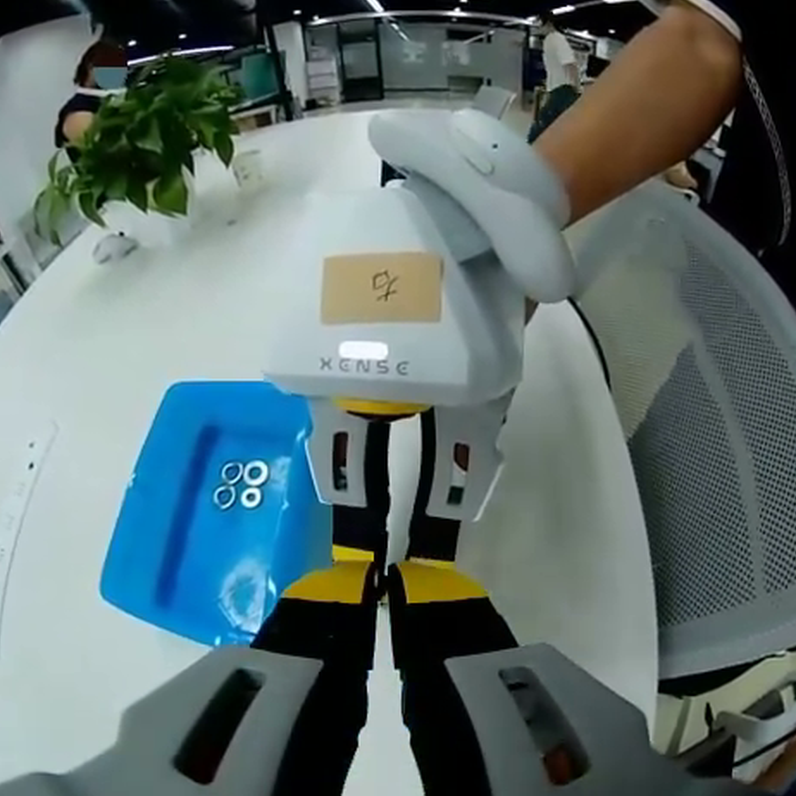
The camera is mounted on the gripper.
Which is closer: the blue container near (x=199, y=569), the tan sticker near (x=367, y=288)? the tan sticker
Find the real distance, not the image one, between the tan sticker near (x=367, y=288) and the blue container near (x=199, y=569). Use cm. 23.0 centimetres
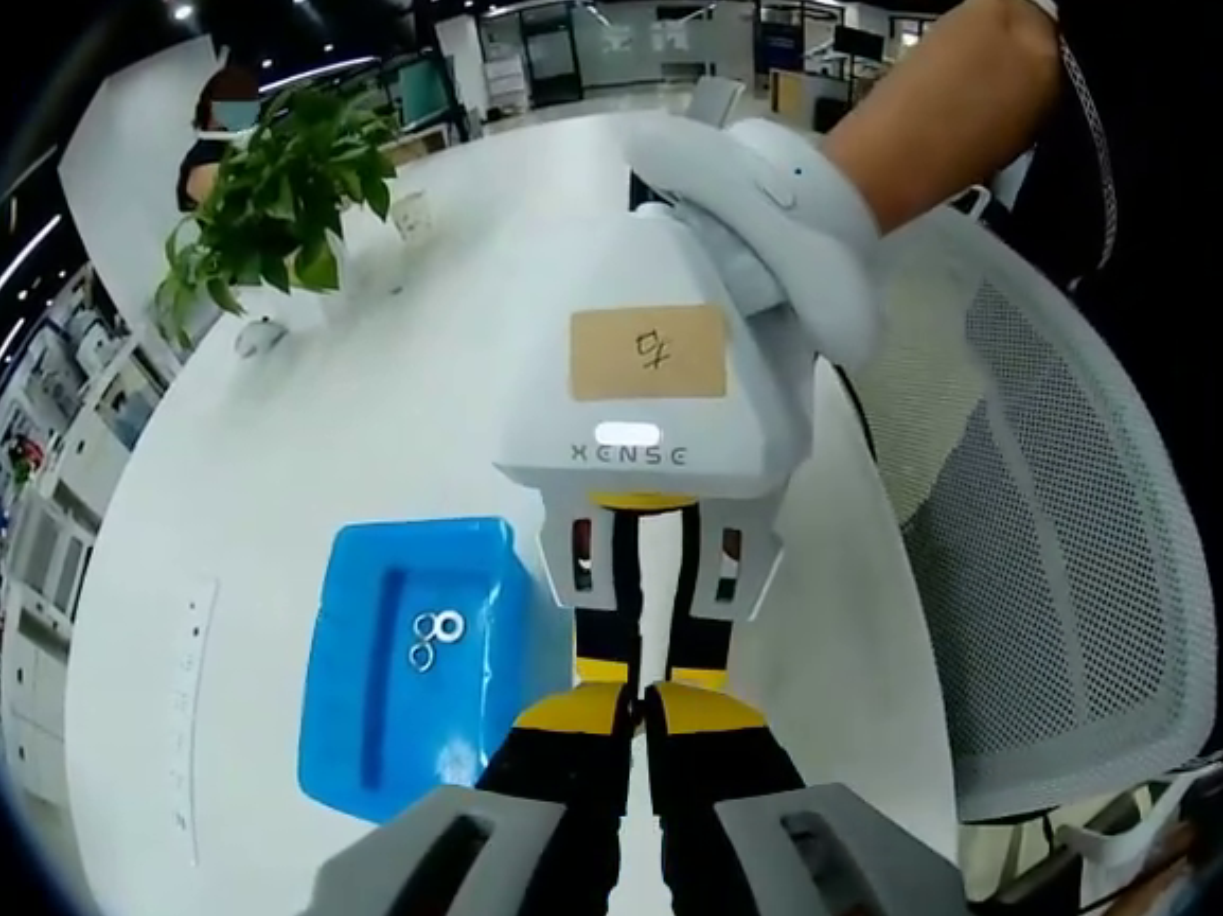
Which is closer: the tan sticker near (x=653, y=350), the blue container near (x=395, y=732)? the tan sticker
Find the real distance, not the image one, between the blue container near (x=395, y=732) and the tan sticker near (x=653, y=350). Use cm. 26.5 centimetres
